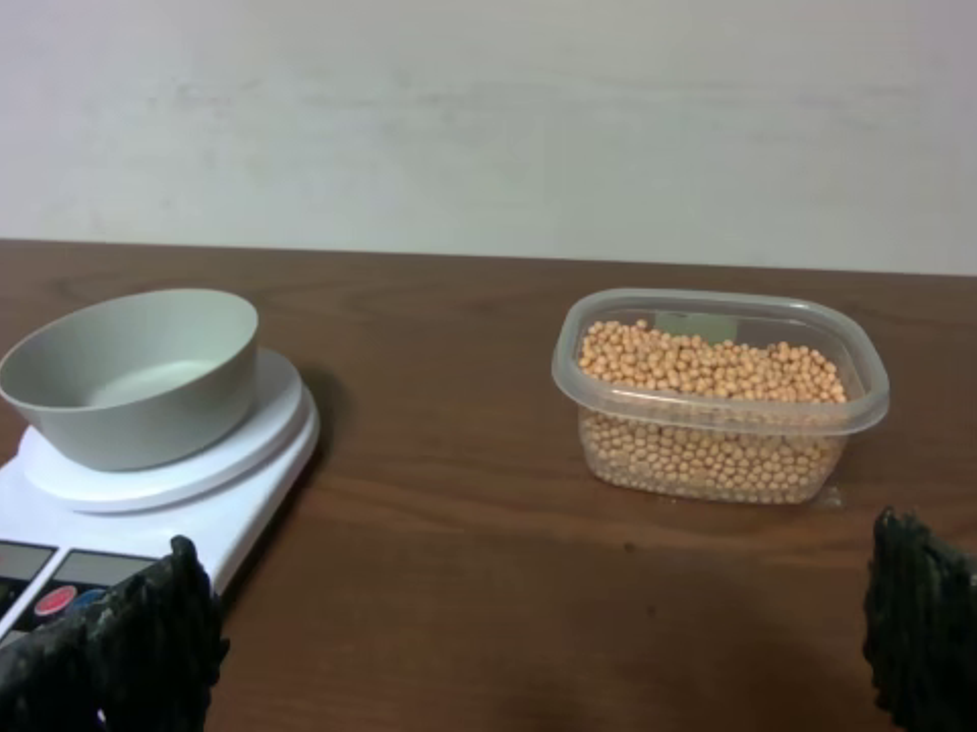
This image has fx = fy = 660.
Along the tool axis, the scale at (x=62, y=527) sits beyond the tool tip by 0.173 m.
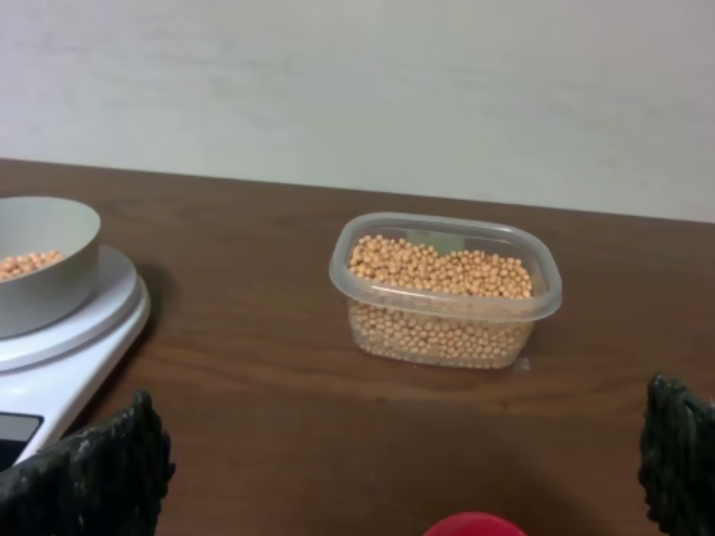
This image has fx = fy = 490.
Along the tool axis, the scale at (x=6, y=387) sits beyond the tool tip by 0.148 m.
